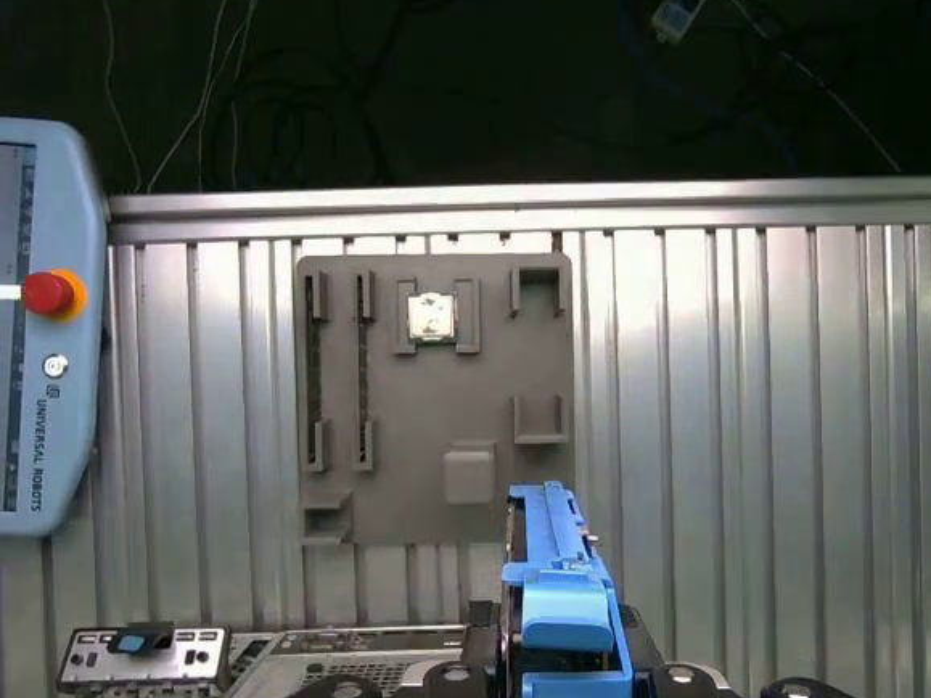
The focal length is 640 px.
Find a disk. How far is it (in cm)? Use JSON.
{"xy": [555, 610], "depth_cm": 12.6}
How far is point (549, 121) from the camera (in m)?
1.303
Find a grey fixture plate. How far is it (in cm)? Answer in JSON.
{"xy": [436, 396], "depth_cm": 47.4}
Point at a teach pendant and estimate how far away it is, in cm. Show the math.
Location: (41, 396)
Endpoints: (53, 123), (53, 529)
Size in pixels = 529 - 123 = 406 px
Actual size ~ 28.7 cm
Depth = focal length * actual size / size in pixels = 640 * 28.7 / 406 = 45.2 cm
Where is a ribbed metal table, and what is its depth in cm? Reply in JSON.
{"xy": [772, 444], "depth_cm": 49.2}
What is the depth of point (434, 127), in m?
1.299
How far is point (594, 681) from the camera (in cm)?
11.6
